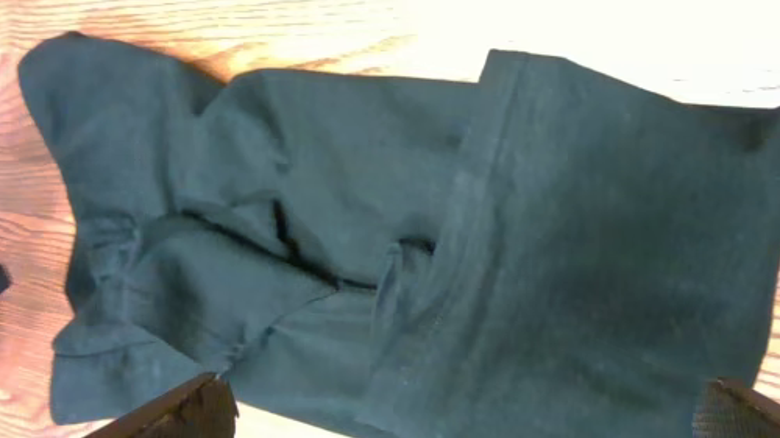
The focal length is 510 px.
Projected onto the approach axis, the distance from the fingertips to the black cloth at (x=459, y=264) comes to 6.5 inches.
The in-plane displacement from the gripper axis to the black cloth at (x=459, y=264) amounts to 0.1 inches to the left and 2.5 inches down.
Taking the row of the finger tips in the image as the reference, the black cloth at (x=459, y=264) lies above it.
